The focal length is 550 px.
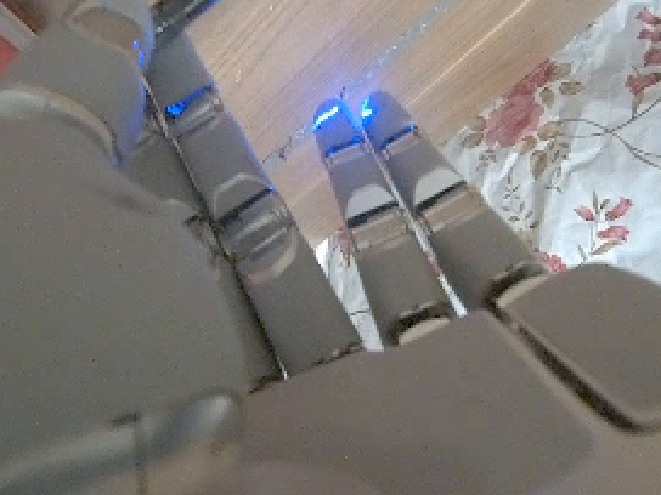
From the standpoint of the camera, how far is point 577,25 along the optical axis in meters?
0.530

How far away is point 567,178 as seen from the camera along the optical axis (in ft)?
1.751

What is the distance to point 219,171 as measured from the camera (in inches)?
4.78

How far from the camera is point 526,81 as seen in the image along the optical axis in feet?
1.868

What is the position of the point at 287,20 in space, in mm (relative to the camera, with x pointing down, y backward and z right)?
(-105, -269, -22)

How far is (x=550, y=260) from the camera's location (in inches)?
21.23

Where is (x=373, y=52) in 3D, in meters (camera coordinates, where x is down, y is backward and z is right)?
(-0.115, -0.343, 0.027)

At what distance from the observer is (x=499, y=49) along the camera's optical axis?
46.6 cm

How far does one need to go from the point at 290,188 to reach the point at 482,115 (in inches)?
10.09

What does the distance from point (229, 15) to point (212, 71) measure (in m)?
0.034

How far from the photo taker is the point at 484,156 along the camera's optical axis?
582 millimetres

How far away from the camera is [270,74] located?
0.300 m

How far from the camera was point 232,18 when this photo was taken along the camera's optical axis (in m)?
0.245

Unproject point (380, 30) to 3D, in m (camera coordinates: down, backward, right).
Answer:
(-0.122, -0.328, 0.030)
